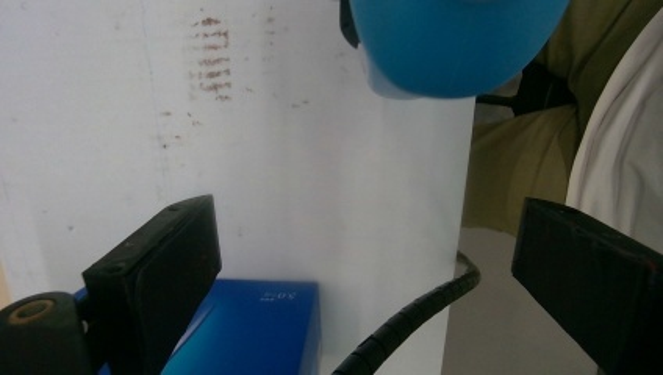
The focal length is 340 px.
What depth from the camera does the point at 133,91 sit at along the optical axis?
0.323m

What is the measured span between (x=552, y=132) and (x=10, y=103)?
0.611 m

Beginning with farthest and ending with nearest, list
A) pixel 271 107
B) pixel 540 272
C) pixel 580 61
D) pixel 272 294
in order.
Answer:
pixel 580 61 → pixel 272 294 → pixel 271 107 → pixel 540 272

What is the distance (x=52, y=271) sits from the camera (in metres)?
0.384

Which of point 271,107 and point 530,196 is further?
point 530,196

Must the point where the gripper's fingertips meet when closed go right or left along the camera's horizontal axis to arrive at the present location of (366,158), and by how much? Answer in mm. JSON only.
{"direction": "right", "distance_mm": 24}

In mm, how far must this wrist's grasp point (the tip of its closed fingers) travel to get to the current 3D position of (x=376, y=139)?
215

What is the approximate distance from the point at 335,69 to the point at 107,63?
216 millimetres

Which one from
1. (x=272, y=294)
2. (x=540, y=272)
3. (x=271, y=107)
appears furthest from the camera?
(x=272, y=294)

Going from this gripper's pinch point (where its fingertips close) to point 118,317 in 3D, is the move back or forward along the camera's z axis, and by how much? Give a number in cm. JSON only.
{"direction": "back", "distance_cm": 5.1}

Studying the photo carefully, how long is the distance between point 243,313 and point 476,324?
0.948 meters

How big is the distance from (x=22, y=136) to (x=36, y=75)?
0.218 ft

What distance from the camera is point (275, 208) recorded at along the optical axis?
344 mm

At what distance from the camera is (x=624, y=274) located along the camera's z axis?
0.064 meters

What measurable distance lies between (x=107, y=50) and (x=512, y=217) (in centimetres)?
49.2

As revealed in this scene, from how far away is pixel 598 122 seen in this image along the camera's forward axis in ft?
1.208

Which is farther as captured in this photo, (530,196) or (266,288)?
(530,196)

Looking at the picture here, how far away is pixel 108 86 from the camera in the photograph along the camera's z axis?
32.4cm

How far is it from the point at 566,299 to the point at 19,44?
1.492 feet

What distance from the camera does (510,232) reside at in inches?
17.96

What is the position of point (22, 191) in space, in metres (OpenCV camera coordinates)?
(-0.331, 0.003, 0.361)

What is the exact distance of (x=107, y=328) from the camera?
63mm

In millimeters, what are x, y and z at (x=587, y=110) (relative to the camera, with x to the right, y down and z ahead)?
(303, -93, 399)

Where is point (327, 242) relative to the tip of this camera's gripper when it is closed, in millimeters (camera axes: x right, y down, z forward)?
(-14, 49, 237)

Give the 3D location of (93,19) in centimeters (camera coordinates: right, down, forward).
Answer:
(-21.9, -15.5, 30.9)

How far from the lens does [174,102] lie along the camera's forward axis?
32.3 centimetres

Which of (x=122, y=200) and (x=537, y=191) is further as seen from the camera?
(x=537, y=191)
